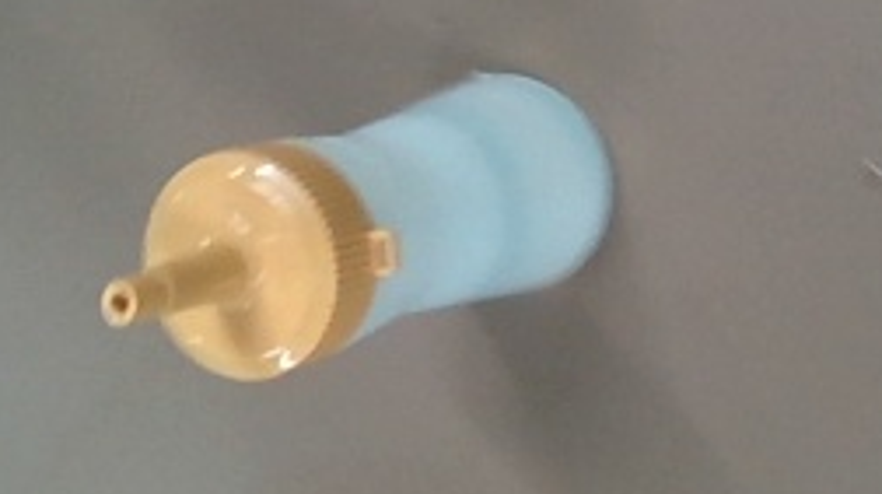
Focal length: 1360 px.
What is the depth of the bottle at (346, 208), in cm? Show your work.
Actual size ≈ 4.6 cm
Opposite edges: (323, 138), (385, 321)
Apparent size = √((385 − 323)² + (321 − 138)²) = 193 px
Distance = focal length × actual size ÷ apparent size = 1360 × 4.6 ÷ 193 = 32.4 cm
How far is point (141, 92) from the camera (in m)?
0.511
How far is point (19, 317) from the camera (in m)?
0.546
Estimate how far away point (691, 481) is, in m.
0.431
